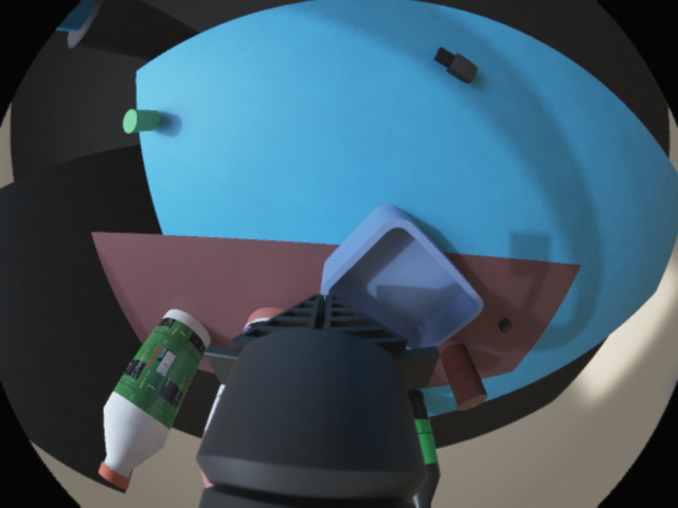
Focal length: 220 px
In order to align with the plug, should the arm translate left or right?
right
By how much should the gripper move forward to bring its tips level with the cylinder seen at 463,377 (cm)?
1.2 cm
Which of these is nearer to the robot's fingertips: the bottle seen at 150,395 or the cap?
the bottle
quick check: the cylinder seen at 463,377 left or right of the tool tip
right
What lateral offset separates the cylinder seen at 141,121 from the gripper's fingertips (cm)?
14.0 cm to the left
Tell me the up/down offset of the plug relative to the end effector's line of sight in the wrist image. Answer in cm.
16.1 cm up
